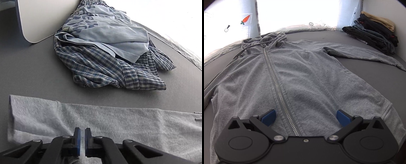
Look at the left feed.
i need the depth for the pale blue garment at [107, 28]
Measure in mm. No need to be exact. Answer: 333 millimetres
Checking: how far is the plaid shirt at [110, 68] from my camera right now? Measure in mm. No need to be exact. Answer: 278 millimetres
Tell me the distance from the viewpoint to the point at [37, 17]. Measure in mm. No need to be exact. Answer: 299 millimetres
Give me the depth of the white board at [56, 3]. Measure in mm. No need to be exact. Answer: 332 millimetres
What depth does the camera see the point at [124, 101] at? Measure in mm. No need to be exact. Answer: 262 millimetres
